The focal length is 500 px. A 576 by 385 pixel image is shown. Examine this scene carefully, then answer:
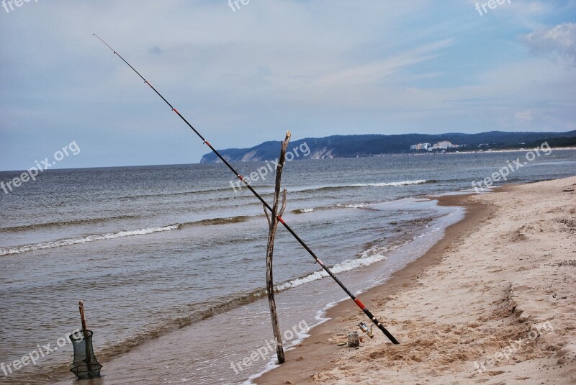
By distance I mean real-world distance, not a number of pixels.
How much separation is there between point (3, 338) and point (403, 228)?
1635 centimetres

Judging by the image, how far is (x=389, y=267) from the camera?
14.2 m

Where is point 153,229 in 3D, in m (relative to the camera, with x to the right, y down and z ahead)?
(-6.82, 1.86, 25.03)

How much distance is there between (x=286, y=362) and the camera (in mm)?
7406

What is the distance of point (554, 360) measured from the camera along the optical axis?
5082 mm

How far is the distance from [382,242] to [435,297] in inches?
363

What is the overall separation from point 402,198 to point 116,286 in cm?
2758

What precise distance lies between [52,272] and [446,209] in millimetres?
20910

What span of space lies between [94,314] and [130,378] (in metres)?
3.92

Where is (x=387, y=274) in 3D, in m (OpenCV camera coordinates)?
(2.67, 2.20, 13.27)

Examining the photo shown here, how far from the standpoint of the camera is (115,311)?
11.1 m

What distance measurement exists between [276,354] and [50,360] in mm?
3945

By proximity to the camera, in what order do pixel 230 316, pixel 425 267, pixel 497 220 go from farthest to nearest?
pixel 497 220
pixel 425 267
pixel 230 316

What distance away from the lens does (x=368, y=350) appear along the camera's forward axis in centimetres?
704

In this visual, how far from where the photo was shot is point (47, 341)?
9.32 m

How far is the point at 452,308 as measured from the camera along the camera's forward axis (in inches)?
324

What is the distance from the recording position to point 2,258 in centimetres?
1859

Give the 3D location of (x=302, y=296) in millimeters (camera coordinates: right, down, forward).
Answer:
(331, 2463, 11688)

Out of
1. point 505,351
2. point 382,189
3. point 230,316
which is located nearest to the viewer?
point 505,351

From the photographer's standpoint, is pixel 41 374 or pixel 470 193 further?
pixel 470 193

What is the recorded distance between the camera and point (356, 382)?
233 inches

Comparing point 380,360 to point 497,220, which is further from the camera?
point 497,220

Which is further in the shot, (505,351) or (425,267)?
(425,267)
